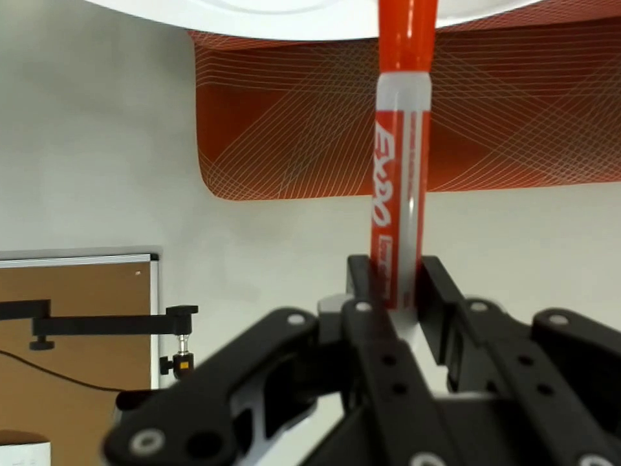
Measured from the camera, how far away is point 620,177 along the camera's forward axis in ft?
3.463

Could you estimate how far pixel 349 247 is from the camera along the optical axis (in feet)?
4.043

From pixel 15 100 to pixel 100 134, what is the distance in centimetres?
25.8

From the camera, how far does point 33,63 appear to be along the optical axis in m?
1.280

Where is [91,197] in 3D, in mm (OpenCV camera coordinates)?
(-588, -96, 1270)

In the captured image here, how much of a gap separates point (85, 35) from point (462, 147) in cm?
102.1

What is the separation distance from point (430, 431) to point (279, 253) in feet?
3.841

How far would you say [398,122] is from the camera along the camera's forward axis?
0.147 metres

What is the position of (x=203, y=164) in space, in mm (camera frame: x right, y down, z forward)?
(-256, -163, 1132)

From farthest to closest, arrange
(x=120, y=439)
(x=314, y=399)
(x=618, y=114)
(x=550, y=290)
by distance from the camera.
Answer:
(x=550, y=290), (x=618, y=114), (x=314, y=399), (x=120, y=439)

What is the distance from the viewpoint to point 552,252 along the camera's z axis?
123.6cm

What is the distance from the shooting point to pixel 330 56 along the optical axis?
107.8 centimetres

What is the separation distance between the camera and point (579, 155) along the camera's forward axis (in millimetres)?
1027

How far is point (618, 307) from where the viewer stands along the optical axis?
123.2 centimetres

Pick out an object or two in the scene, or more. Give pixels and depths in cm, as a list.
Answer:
- slim red-and-white marker (400,175): 15.1 cm

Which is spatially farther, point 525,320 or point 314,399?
point 525,320

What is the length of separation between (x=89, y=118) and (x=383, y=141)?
1305 millimetres
